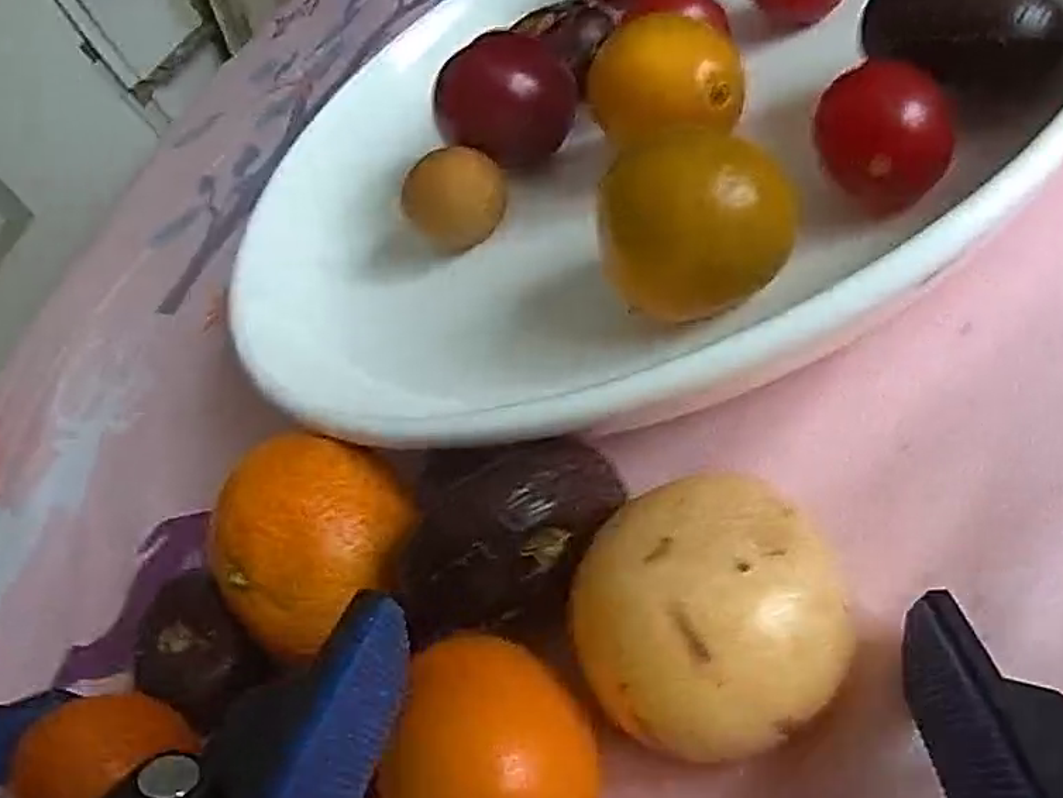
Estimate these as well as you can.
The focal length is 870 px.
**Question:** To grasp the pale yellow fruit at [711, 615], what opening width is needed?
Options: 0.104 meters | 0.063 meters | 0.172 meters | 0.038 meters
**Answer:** 0.038 meters

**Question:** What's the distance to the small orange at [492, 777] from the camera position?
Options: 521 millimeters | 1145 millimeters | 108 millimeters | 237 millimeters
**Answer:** 108 millimeters

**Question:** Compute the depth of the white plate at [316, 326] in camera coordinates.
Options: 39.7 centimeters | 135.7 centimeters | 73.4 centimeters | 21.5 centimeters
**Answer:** 21.5 centimeters

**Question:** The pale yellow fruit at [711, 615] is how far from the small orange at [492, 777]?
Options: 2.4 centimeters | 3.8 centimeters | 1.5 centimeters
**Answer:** 3.8 centimeters

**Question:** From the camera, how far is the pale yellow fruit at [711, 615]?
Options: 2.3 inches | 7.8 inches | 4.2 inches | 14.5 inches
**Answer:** 4.2 inches

